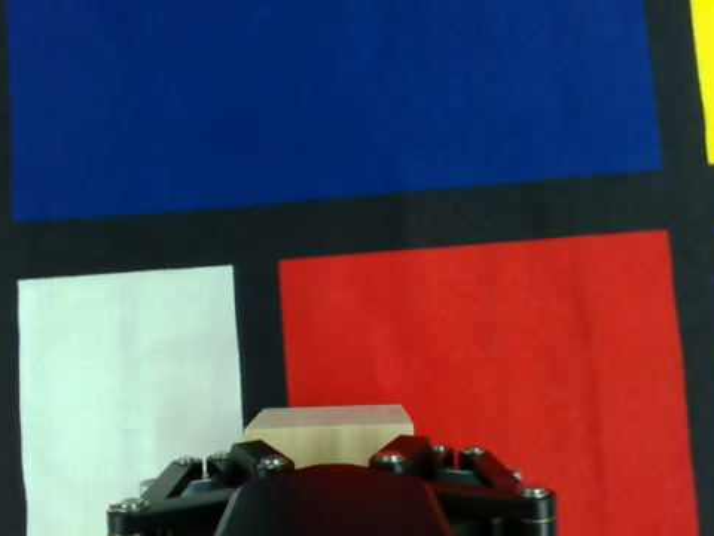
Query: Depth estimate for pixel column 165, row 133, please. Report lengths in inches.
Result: 12.2
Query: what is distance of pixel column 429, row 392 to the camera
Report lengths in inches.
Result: 11.8
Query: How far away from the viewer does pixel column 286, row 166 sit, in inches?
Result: 12.1
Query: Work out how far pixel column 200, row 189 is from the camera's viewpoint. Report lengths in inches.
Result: 12.1
